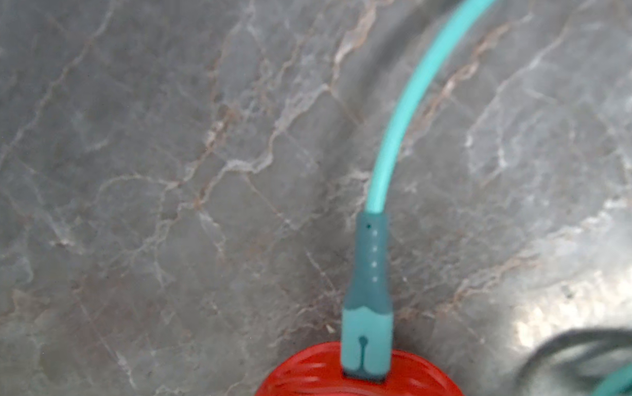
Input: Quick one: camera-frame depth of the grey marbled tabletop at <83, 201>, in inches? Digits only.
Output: 4.1
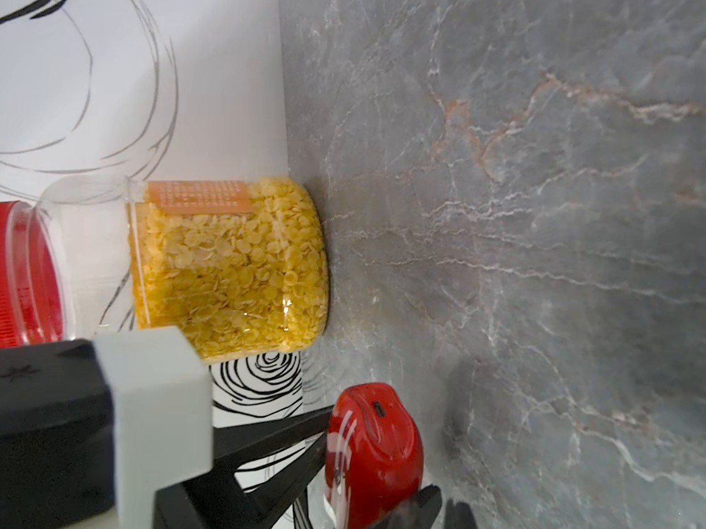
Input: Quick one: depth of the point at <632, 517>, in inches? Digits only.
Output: 3.9
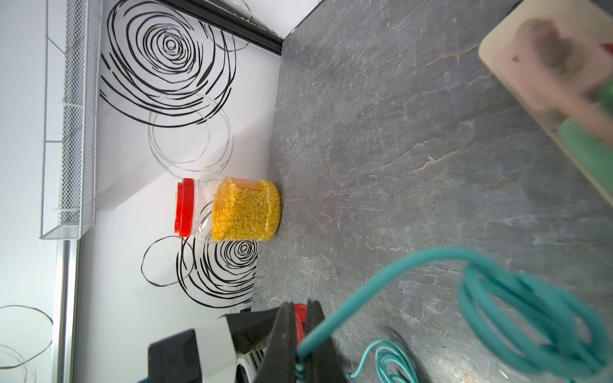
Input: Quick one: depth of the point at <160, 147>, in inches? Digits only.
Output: 20.0
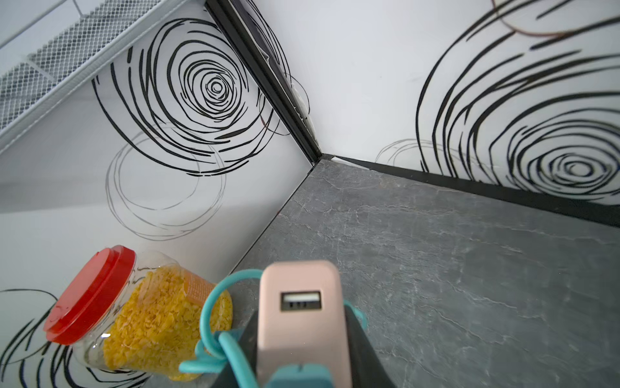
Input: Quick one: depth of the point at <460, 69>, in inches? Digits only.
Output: 9.4
